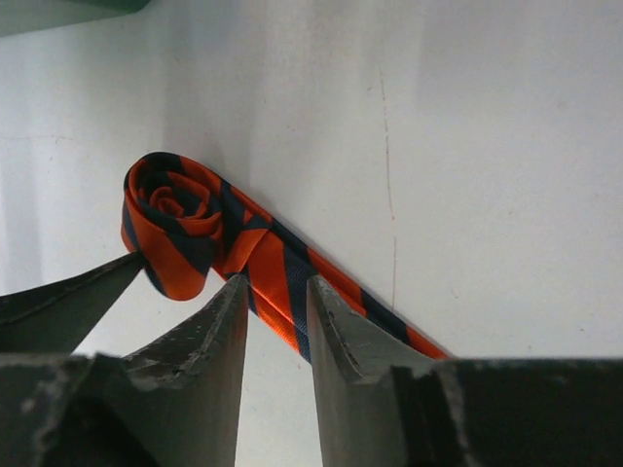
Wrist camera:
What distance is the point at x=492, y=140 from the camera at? 6.8 inches.
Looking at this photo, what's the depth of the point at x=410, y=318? 8.2 inches.
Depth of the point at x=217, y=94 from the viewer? 9.4 inches.
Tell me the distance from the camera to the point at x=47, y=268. 15.5 inches.
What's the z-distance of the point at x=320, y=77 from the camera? 8.0 inches.
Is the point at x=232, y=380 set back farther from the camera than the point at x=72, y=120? No.
